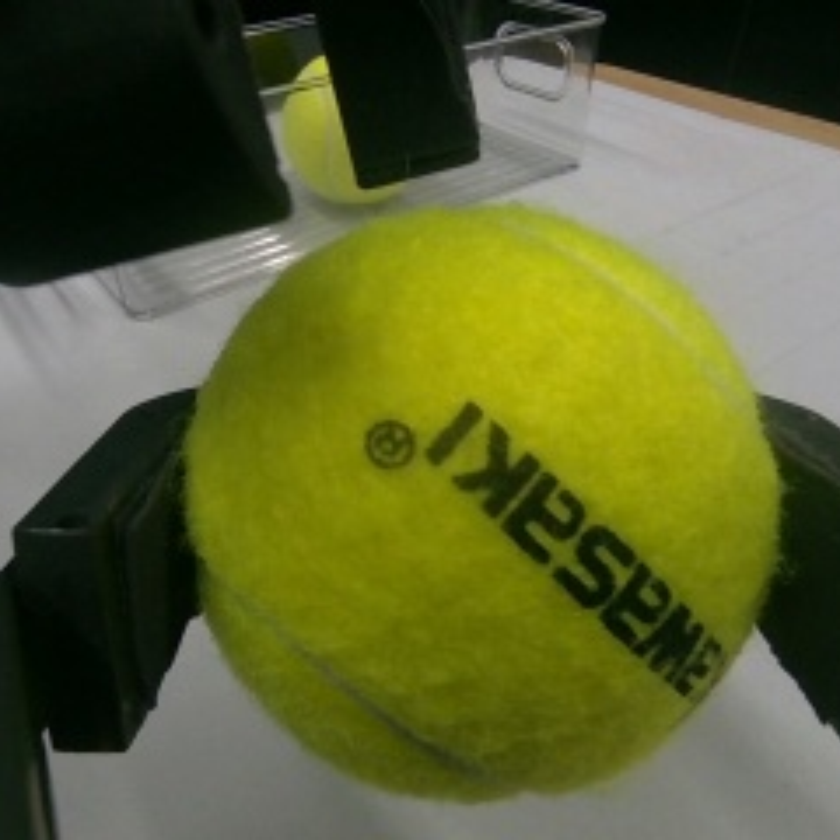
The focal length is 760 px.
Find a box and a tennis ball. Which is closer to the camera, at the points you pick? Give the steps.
Box: at (530, 36), depth ≈ 33.5 cm
Tennis ball: at (481, 481), depth ≈ 6.6 cm
Compare the depths: 6.6 < 33.5
Closer to the camera: tennis ball
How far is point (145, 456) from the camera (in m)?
0.081
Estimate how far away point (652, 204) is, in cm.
35.9
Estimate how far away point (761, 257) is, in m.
0.317
